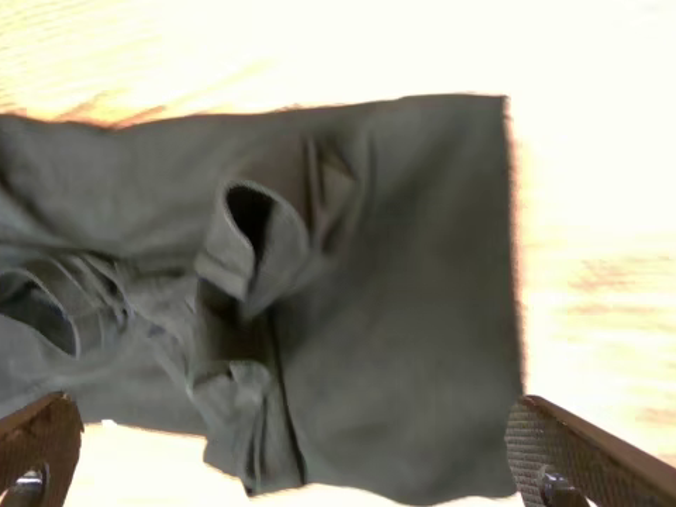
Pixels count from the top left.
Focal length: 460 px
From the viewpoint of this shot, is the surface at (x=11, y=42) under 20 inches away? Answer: Yes.
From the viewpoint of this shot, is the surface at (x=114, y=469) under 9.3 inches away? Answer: No.
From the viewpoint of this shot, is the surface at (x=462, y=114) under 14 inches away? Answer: Yes.
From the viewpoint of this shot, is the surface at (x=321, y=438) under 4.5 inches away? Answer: No.
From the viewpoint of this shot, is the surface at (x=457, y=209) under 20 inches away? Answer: Yes.
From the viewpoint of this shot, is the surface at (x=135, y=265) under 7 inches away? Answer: No.
